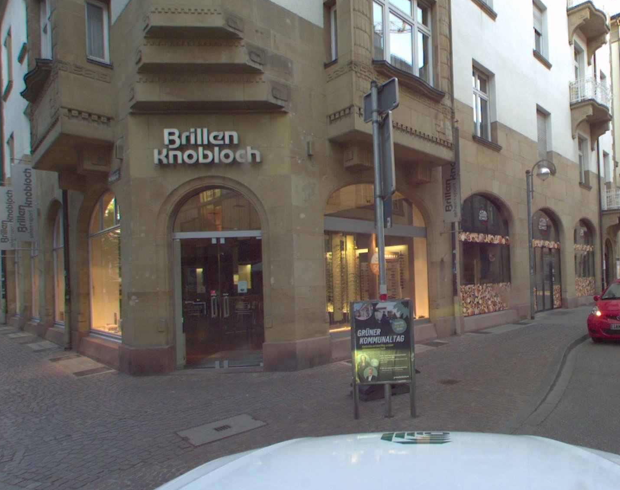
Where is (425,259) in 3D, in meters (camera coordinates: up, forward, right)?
(-0.34, 9.68, 2.78)

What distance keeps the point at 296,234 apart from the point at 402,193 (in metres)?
3.08

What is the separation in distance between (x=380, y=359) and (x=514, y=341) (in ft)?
16.4

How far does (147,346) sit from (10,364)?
3942 mm

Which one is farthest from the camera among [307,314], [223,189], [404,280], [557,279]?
[557,279]

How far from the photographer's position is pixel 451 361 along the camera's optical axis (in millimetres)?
6746

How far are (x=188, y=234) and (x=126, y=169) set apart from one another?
148 centimetres

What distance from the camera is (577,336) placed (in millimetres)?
8208

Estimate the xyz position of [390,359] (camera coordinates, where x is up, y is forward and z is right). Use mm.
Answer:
(-1260, 4574, 910)

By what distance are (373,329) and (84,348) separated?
306 inches

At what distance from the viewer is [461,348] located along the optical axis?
25.7ft

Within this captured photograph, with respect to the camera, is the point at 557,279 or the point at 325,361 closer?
the point at 325,361

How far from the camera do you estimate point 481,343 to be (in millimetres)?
8084

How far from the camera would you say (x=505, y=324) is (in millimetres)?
10778

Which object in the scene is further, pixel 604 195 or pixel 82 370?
pixel 604 195

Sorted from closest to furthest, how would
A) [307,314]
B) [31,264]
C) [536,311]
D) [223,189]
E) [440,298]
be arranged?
[307,314], [223,189], [440,298], [536,311], [31,264]

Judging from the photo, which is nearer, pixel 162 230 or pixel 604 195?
pixel 162 230

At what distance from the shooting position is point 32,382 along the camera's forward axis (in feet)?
25.1

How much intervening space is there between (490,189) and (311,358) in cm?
729

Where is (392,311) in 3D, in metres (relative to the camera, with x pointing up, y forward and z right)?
(-0.72, 4.57, 0.93)

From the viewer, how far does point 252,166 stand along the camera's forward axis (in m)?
7.42

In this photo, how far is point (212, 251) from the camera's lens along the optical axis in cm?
2542

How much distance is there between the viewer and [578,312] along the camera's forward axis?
12.8 meters
